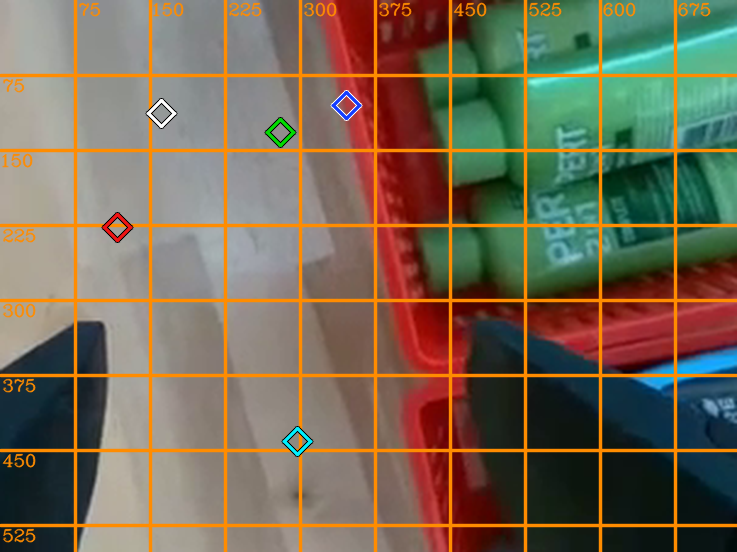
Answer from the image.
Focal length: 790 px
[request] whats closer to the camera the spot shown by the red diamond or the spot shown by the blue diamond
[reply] The spot shown by the blue diamond
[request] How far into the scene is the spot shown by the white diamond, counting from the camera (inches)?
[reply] About 11 inches
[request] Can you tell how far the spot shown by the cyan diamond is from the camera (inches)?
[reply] About 11 inches
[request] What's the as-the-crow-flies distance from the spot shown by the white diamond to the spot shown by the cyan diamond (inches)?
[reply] About 5 inches
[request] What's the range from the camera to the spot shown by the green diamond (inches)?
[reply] About 11 inches
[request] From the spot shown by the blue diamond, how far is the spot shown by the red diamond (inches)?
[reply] About 4 inches
